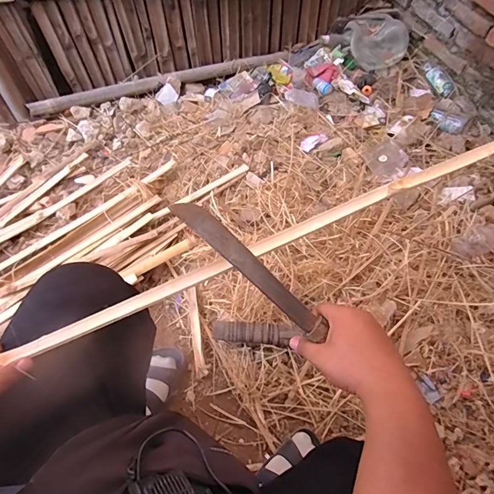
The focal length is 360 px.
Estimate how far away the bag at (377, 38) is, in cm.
135.6
